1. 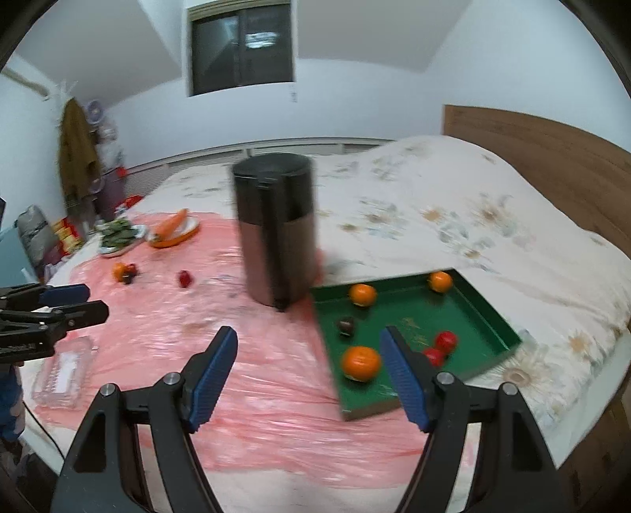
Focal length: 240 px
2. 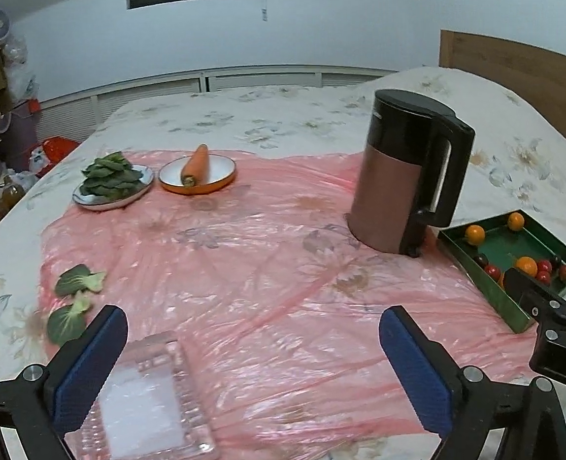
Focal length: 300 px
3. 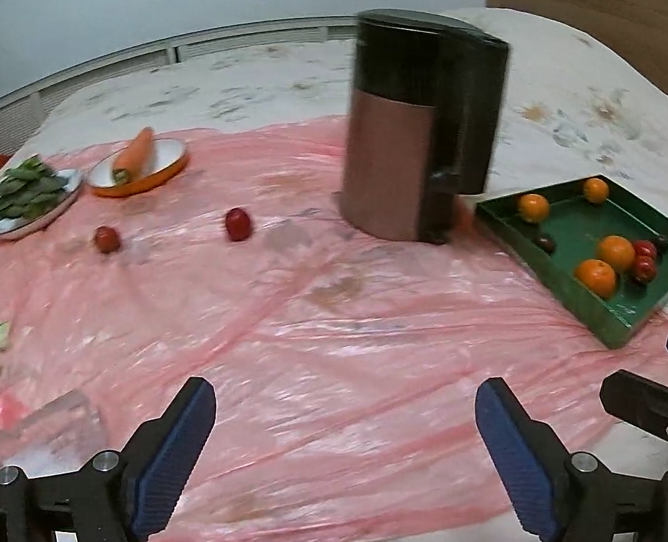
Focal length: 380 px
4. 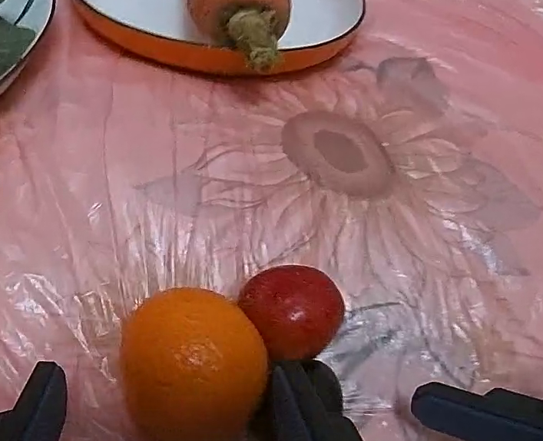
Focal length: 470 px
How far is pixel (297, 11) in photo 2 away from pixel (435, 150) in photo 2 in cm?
190.3 cm
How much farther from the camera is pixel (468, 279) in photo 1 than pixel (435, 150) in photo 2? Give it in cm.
6.5 cm
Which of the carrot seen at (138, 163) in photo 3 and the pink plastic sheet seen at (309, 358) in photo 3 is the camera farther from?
The carrot
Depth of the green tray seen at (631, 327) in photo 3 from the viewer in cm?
24.9 cm
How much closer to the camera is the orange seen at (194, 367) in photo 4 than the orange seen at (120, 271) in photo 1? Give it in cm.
34.1 cm
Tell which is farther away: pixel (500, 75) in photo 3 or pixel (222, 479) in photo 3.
Pixel (500, 75) in photo 3
